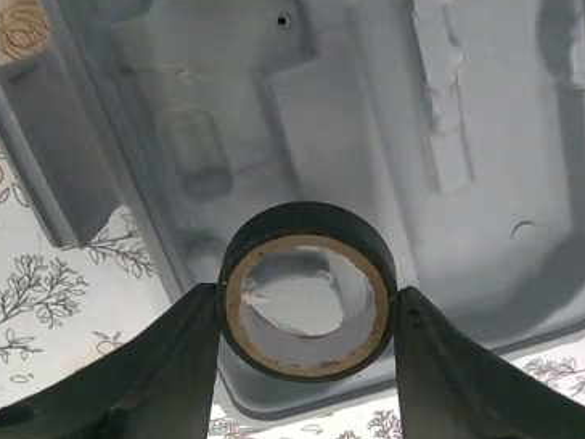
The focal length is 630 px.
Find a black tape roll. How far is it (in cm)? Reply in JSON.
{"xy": [290, 229], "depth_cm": 13.3}
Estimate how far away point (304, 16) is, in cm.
14.6
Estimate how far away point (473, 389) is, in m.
0.09
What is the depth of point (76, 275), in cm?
18.4
